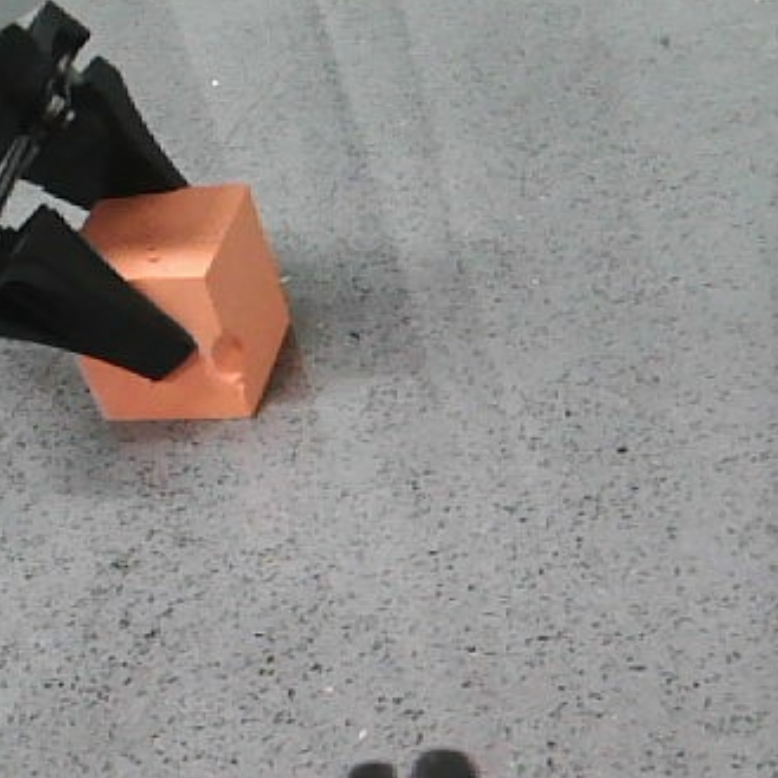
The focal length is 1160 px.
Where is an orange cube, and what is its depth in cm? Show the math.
Pixel: (195, 282)
Endpoints: (180, 189), (186, 420)
Apparent span = sqrt((186 - 180)^2 + (420 - 189)^2) = 231 px
Real span: about 8.3 cm
Depth = focal length * real span / apparent span = 1160 * 8.3 / 231 = 41.7 cm
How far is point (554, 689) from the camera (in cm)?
31.8
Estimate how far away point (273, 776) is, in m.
0.314
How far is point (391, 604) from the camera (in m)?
0.350
